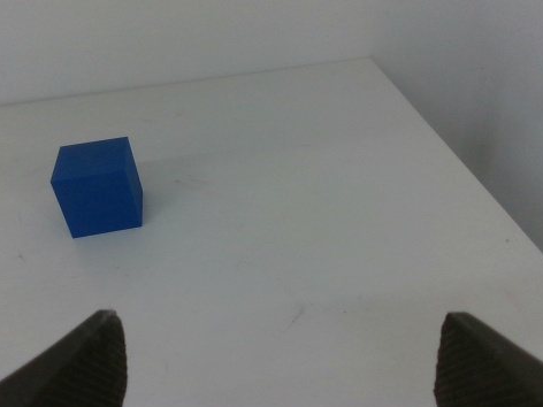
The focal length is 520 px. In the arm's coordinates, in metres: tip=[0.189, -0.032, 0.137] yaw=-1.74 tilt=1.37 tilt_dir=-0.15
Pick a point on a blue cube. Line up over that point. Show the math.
Blue cube: pixel (99, 187)
Where the gripper would land: below the image
Gap right in the image ≈ -0.123 m
Gap up in the image ≈ 0.229 m
Image right, in the arm's axes = (cos(yaw), sin(yaw)) = (cos(-1.74), sin(-1.74)) = (-0.168, -0.986)
Image up, in the arm's axes = (-sin(yaw), cos(yaw)) = (0.986, -0.168)
Move = gap right × image right + gap up × image up = -0.123 × (-0.168, -0.986) + 0.229 × (0.986, -0.168) = (0.246, 0.083) m
New position = tip + move = (0.189, -0.032) + (0.246, 0.083) = (0.435, 0.051) m
Length of the move = √(0.246² + 0.083²) = 0.260 m
Lined up to begin with (within 0.02 m)? 0.260 ≥ 0.02, so no
